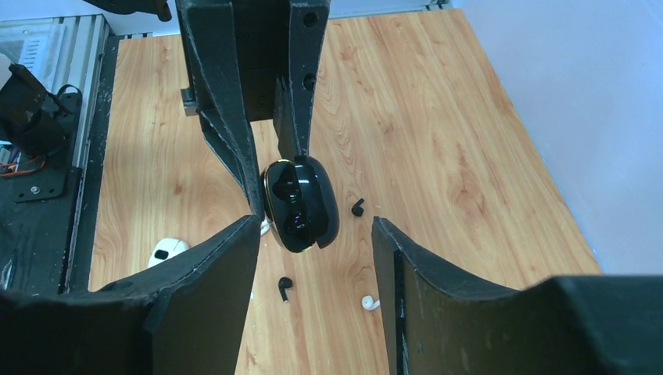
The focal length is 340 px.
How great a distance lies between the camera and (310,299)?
0.44m

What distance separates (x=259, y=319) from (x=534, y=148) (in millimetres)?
516

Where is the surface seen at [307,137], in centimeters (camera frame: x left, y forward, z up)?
(1.2, 19.6, 2.8)

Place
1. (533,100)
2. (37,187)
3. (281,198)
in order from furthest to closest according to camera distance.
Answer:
1. (533,100)
2. (37,187)
3. (281,198)

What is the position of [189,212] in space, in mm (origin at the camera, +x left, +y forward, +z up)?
(204, 492, -39)

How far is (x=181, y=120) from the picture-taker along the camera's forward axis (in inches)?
22.27

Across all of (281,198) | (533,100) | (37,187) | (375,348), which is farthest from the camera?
(533,100)

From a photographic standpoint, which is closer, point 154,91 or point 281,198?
point 281,198

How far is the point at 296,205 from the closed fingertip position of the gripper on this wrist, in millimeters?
34

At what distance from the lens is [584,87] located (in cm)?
46.5

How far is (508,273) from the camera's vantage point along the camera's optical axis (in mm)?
469

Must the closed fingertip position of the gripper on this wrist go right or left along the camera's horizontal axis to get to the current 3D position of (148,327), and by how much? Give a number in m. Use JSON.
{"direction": "left", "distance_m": 0.026}

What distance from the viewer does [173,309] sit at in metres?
0.07

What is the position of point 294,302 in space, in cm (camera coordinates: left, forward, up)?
(4.4, 44.2, -15.5)

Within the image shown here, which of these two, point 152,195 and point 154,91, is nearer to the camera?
point 152,195

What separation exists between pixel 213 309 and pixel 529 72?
0.64 m

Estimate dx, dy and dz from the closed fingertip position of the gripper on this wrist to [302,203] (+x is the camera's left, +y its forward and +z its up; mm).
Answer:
(7, 30, 8)

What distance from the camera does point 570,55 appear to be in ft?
1.57

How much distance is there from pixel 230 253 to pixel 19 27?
2.771 feet

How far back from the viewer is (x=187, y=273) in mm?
85

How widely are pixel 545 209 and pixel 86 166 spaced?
2.367 feet

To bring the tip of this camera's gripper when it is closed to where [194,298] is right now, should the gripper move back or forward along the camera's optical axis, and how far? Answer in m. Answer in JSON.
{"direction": "back", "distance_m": 0.072}

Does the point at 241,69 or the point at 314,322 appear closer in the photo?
the point at 241,69

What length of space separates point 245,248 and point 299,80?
103 millimetres

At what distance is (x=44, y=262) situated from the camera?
0.45 m

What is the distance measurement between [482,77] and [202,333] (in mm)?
685

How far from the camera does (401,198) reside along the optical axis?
0.52 metres
